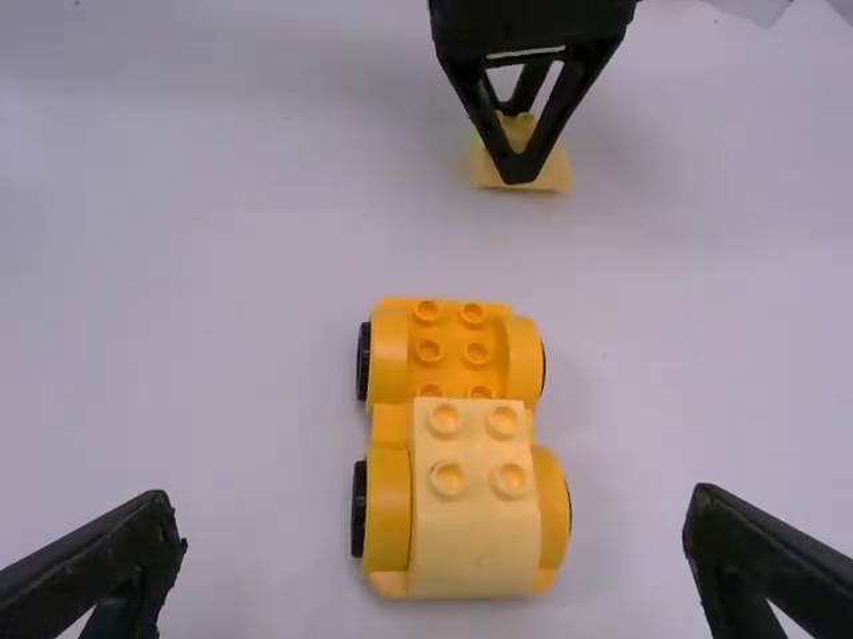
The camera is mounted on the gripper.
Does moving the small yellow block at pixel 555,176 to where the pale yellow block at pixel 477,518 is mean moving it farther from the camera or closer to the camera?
closer
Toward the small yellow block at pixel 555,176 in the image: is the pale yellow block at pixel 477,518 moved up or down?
up
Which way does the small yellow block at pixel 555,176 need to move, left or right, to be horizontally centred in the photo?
left
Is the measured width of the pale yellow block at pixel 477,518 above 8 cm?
no
